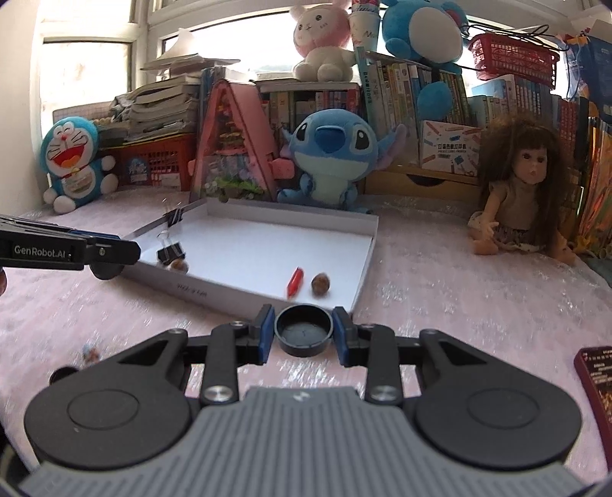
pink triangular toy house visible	True.
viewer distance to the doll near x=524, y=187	357 mm.
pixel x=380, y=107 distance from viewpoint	532 mm.
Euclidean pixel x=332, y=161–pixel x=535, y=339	373 mm.
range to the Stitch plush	427 mm.
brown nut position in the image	x=320, y=284
